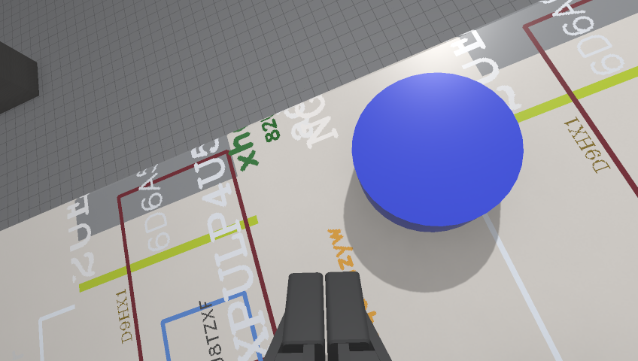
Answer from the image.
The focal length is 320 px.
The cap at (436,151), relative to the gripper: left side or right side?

right

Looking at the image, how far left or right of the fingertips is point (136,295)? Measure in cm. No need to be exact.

left 8

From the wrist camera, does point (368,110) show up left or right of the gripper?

right

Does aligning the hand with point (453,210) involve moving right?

Yes.

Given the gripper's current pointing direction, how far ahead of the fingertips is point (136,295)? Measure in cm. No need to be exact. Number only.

3

